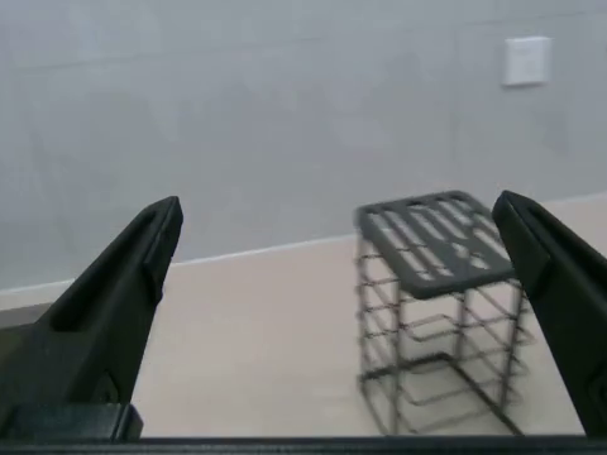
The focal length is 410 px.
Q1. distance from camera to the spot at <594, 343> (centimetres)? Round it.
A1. approximately 8 cm

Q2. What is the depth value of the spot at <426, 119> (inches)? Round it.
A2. approximately 30 in

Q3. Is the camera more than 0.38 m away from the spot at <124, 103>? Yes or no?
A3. yes

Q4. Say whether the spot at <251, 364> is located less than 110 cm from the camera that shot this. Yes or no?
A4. yes

